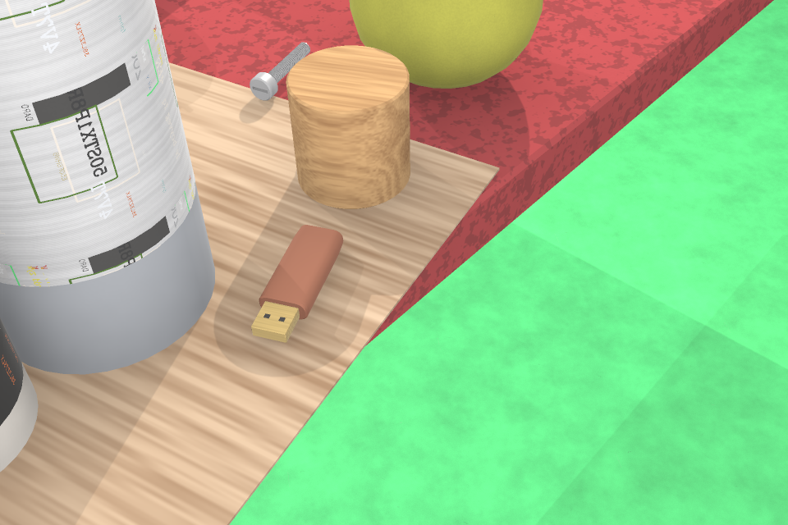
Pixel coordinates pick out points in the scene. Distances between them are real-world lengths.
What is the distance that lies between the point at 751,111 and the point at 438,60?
1.53 m

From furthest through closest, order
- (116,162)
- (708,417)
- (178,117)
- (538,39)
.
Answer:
1. (708,417)
2. (538,39)
3. (178,117)
4. (116,162)

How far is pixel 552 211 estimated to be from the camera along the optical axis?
1.52 metres

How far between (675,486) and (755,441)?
13.8cm

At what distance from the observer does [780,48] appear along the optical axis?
1.88 meters

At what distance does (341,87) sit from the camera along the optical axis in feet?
1.04

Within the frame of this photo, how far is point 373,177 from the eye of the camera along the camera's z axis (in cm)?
32.7

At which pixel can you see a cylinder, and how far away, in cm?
(350, 125), 30.9 cm

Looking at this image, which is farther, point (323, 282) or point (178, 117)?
point (323, 282)

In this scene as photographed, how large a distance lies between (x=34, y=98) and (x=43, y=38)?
0.02 metres

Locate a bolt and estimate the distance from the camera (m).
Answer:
[270, 80], 0.384 m

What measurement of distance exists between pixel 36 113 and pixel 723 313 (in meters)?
1.28

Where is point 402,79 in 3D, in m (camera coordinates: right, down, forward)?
(0.003, -0.066, 0.319)

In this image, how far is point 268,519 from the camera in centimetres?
111.4

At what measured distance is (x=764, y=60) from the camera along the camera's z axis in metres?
1.85

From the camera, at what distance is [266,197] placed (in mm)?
343

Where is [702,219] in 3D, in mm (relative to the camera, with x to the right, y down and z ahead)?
(520, -73, 1500)

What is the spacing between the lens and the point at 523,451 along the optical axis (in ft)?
3.87

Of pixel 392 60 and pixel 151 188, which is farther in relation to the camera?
pixel 392 60
